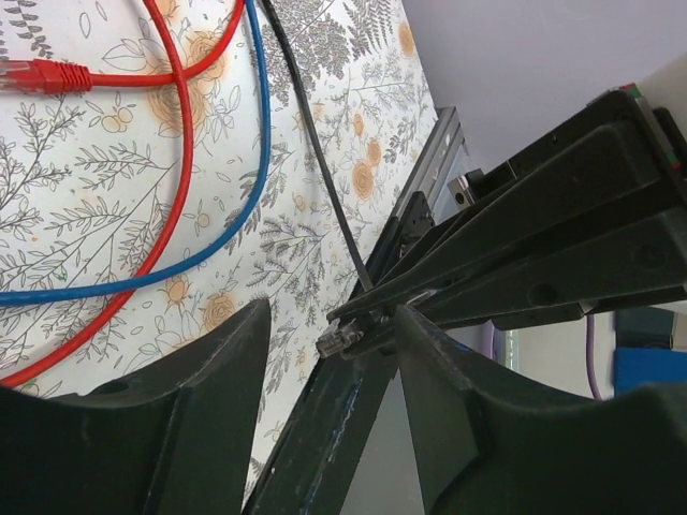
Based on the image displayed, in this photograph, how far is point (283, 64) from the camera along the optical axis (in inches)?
13.30

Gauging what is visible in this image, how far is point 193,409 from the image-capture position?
7.4 centimetres

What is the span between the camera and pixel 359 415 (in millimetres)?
432

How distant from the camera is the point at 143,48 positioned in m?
0.240

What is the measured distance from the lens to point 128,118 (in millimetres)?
233

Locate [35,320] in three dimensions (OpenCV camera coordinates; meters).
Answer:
(-0.141, 0.028, 0.197)

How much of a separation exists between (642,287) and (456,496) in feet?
0.306

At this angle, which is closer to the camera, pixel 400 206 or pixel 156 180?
pixel 156 180

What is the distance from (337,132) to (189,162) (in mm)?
187

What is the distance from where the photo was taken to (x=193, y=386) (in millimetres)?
75

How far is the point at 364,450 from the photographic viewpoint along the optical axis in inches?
17.45

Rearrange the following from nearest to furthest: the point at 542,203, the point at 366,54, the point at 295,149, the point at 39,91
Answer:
the point at 542,203 < the point at 39,91 < the point at 295,149 < the point at 366,54

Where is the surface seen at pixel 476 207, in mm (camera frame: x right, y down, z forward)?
(62, -24, 185)

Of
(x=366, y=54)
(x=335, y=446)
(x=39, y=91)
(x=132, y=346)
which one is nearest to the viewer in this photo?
(x=39, y=91)

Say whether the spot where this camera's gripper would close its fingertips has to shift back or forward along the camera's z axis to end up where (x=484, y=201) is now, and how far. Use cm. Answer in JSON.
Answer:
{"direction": "forward", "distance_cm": 3.2}

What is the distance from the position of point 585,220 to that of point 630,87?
4.2 cm

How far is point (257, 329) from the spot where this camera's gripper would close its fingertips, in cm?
3.0

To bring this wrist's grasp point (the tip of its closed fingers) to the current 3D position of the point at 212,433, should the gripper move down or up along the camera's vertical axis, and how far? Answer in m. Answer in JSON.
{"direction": "down", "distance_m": 0.017}

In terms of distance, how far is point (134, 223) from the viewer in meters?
0.237

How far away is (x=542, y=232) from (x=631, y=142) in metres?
0.036

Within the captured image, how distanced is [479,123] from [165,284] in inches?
22.21

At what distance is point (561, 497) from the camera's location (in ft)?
0.155

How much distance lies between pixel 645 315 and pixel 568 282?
273.8 centimetres

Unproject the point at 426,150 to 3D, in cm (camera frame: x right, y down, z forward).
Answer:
(12.6, -15.2, 57.7)

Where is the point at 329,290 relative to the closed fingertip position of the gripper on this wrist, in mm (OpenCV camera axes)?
(-4, 9, 241)

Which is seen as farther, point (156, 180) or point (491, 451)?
point (156, 180)

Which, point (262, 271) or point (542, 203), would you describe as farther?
point (262, 271)
